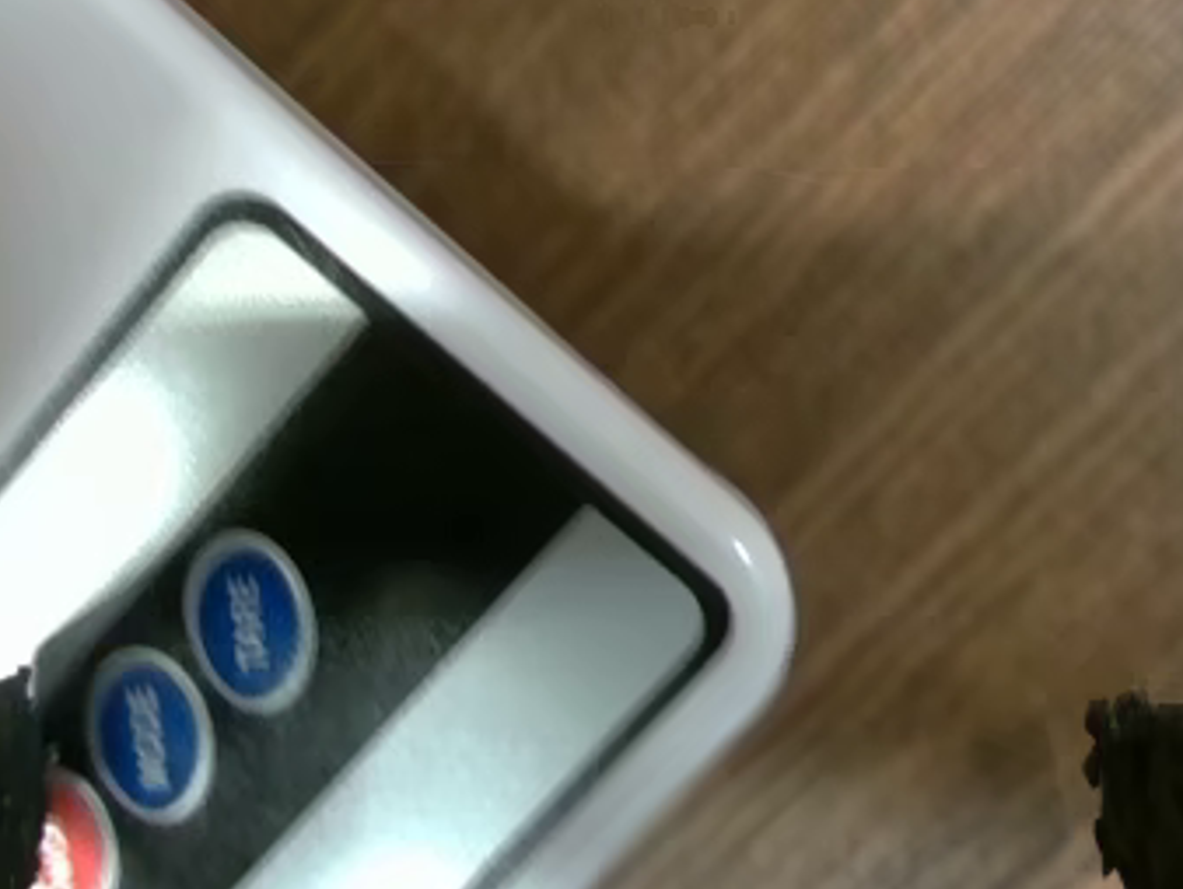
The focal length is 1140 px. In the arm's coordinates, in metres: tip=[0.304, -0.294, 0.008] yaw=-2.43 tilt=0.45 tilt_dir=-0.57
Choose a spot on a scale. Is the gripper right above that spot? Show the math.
Scale: at (113, 421)
Going straight down, the gripper lands at: (591, 752)
Offset right in the picture ~ -0.040 m
Offset up in the picture ~ 0.028 m
Picture right, in the arm's axes = (cos(yaw), sin(yaw)) = (cos(-2.43), sin(-2.43)) = (-0.757, -0.653)
Picture up, in the arm's axes = (-sin(yaw), cos(yaw)) = (0.653, -0.757)
Move = offset right * picture right + offset up * picture up = -0.040 * (-0.757, -0.653) + 0.028 * (0.653, -0.757) = (0.049, 0.005) m
Goal = tip + move = (0.304, -0.294) + (0.049, 0.005) = (0.353, -0.289) m
Length of the move = sqrt(0.049**2 + 0.005**2) = 0.049 m
Lined up (within 0.02 m)? 0.049 >= 0.02, so no
